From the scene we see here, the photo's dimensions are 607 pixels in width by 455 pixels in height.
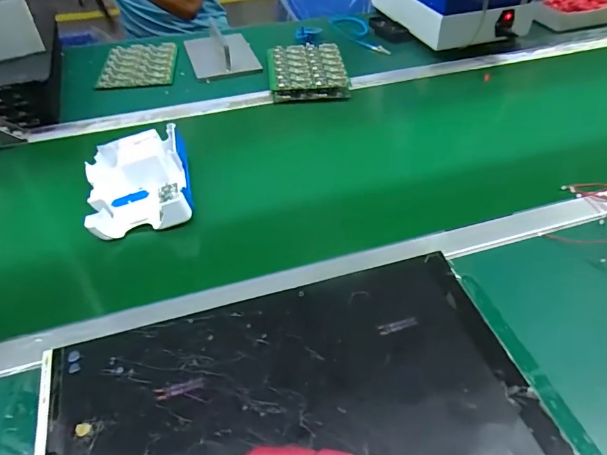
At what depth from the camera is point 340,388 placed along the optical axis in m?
0.46

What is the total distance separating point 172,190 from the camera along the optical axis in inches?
25.26

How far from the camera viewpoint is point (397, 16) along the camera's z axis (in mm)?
1021

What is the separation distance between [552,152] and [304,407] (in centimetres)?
90.8

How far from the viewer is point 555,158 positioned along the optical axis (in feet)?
3.37

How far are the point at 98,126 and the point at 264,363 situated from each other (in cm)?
54.4

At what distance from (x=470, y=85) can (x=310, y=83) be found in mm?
482

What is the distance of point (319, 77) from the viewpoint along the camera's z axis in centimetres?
82.6

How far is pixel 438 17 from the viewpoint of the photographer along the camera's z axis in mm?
904

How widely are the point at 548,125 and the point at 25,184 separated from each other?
115.4cm

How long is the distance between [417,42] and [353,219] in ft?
1.61

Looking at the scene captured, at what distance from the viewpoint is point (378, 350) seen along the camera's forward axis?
19.22 inches

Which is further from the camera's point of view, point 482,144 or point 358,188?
point 358,188

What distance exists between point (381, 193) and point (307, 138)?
0.856ft

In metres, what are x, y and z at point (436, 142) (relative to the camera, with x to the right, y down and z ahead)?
(0.357, -0.229, 1.157)

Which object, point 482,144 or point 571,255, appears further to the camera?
point 482,144

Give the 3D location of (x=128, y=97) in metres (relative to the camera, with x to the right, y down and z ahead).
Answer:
(-0.337, -0.251, 0.830)

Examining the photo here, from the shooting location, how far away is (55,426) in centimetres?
42.9

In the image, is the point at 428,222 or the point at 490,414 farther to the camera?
the point at 428,222

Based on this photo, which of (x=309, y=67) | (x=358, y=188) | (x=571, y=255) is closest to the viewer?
(x=571, y=255)

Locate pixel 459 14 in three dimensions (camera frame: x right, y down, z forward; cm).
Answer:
(31.9, -43.7, 88.4)

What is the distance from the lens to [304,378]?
1.514ft

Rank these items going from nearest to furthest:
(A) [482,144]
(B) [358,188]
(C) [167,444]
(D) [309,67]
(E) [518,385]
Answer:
(C) [167,444] → (E) [518,385] → (D) [309,67] → (A) [482,144] → (B) [358,188]
